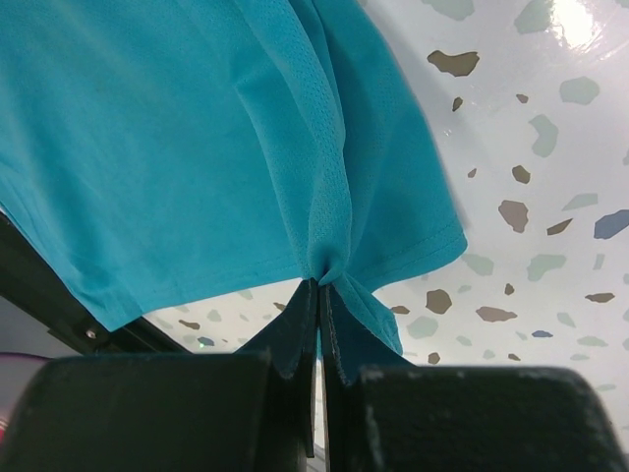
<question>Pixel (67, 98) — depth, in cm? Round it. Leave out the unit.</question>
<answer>21</answer>
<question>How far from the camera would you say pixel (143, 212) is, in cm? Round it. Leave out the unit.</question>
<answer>25</answer>
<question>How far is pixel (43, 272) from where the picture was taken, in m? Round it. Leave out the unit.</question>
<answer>0.32</answer>
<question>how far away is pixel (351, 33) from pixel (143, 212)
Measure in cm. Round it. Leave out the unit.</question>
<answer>17</answer>
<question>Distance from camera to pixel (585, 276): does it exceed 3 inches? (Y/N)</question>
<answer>Y.</answer>
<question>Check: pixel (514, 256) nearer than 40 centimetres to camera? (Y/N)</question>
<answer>Y.</answer>
